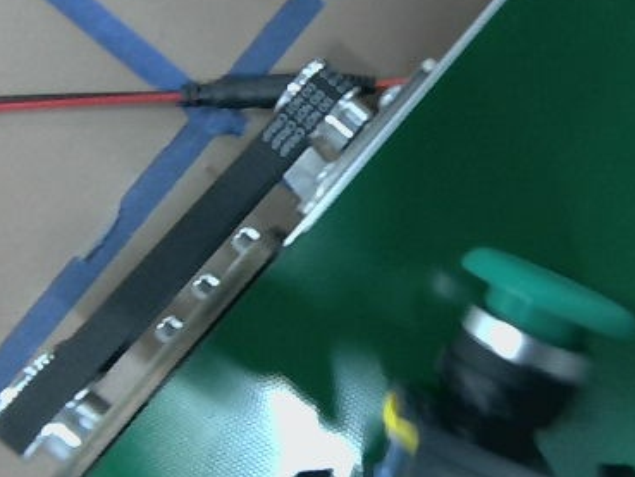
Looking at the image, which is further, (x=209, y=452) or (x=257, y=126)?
(x=257, y=126)

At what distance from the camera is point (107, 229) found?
0.869 ft

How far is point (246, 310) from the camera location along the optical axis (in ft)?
0.619

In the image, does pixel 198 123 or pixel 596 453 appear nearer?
pixel 596 453

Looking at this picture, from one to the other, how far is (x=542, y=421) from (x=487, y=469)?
18 mm

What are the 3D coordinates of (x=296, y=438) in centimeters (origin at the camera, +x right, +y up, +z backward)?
(-0.5, -4.7, -19.0)

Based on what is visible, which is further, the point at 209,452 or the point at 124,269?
the point at 124,269

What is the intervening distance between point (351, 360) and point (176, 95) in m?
0.112

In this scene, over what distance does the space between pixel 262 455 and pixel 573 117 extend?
107mm

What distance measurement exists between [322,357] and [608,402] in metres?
0.068

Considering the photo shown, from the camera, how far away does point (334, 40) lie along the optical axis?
255mm

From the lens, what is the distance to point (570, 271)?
18.2 centimetres

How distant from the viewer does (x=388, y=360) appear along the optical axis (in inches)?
7.36

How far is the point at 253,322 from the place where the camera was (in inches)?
7.43

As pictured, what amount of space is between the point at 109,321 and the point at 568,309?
0.109 meters

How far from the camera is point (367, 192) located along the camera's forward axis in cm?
18.5

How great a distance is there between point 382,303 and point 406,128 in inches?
1.62

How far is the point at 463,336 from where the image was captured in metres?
0.182

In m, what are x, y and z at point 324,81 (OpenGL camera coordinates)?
(0.002, 0.042, -0.215)

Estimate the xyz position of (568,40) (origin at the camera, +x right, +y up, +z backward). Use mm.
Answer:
(58, 46, -178)

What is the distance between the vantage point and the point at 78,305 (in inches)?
10.54
